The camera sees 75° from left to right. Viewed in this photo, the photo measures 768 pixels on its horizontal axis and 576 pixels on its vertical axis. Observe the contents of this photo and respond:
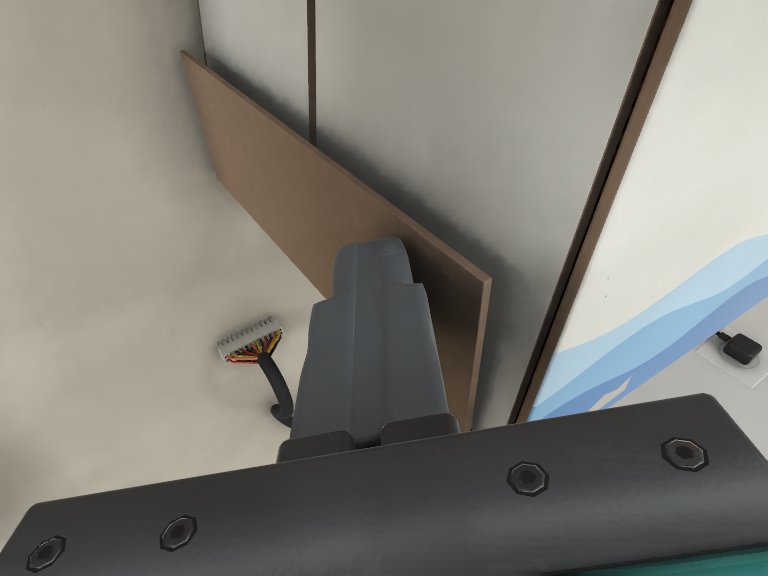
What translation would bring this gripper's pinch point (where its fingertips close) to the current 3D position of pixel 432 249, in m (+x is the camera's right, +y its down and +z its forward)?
(0.015, -0.008, -0.018)

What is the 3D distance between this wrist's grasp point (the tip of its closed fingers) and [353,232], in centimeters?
2.9

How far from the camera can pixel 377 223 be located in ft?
0.514

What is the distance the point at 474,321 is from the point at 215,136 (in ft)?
0.690

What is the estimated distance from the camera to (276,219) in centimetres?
24.7

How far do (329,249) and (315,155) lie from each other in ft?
0.135

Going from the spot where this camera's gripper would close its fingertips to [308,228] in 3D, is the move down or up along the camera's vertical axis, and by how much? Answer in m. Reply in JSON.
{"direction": "up", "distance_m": 0.023}

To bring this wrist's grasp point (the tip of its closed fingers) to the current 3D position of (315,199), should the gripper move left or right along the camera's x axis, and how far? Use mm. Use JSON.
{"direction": "left", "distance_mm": 24}

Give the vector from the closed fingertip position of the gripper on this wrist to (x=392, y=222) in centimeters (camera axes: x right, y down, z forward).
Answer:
(0.4, -1.7, -0.5)

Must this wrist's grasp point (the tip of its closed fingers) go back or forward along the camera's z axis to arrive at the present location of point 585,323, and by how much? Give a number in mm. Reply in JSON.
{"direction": "back", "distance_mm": 23}

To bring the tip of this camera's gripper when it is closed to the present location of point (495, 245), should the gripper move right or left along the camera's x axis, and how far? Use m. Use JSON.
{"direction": "right", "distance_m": 0.032}

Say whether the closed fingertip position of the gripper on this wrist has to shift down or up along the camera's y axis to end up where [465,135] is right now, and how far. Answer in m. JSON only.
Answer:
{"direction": "up", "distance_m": 0.038}

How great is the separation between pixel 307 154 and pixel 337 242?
34 millimetres

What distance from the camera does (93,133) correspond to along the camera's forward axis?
27.4cm

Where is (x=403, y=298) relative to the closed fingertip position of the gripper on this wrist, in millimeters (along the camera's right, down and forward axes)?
(6, 5, -39)

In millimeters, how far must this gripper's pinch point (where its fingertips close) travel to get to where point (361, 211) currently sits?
25

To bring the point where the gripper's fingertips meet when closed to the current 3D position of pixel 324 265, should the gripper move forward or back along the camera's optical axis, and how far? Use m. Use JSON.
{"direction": "forward", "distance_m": 0.062}

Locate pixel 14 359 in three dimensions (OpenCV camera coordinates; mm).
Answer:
(-234, 45, 317)

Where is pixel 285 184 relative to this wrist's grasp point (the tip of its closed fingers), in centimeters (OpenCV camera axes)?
(-4.0, -4.2, 6.1)

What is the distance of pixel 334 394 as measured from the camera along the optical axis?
91mm
